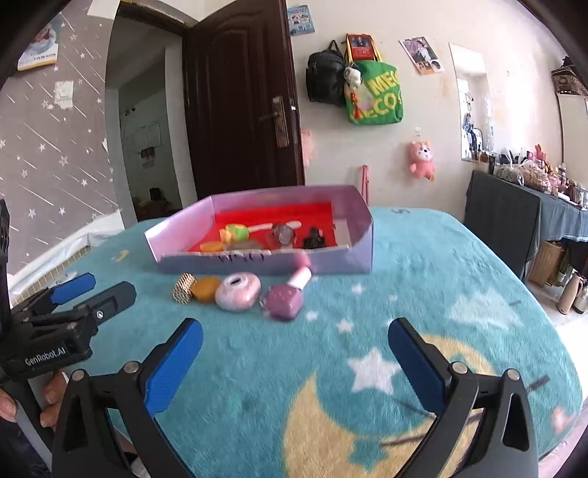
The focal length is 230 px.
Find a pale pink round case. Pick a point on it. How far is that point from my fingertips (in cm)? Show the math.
Where the fingertips would meet: pixel (296, 317), depth ≈ 12.9 cm
Pale pink round case: pixel (238, 291), depth ≈ 21.8 cm
Forward = object depth − fingertip depth = 21.8 − 12.9 = 8.9 cm
Right of the fingertips ≈ -5.7 cm
Down from the fingertips ≈ -0.1 cm
Straight-line distance = √(forward² + right² + down²) = √(8.9² + (-5.7)² + (-0.1)²) = 10.6 cm
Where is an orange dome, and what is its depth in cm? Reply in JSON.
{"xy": [205, 289], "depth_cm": 23.7}
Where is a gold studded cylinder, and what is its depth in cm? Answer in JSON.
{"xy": [183, 288], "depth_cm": 23.6}
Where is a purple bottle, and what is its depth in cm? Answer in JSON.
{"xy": [284, 302], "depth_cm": 20.3}
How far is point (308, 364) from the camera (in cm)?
15.8
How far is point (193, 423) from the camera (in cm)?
11.2
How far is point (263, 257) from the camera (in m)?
0.257
